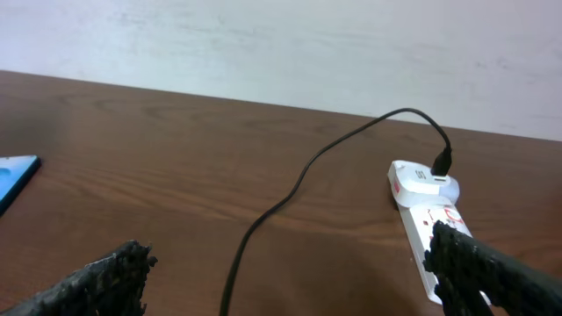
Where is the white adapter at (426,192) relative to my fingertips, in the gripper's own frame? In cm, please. Right by 16.4 centimetres, down by 9.7 centimetres, forward by 20.1 centimetres.
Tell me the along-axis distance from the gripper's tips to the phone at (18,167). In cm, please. About 25.5 centimetres.
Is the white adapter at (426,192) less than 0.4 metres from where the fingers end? yep
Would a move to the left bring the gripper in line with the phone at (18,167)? yep
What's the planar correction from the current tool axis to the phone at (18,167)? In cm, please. Left by 34.0 centimetres, down by 9.4 centimetres.
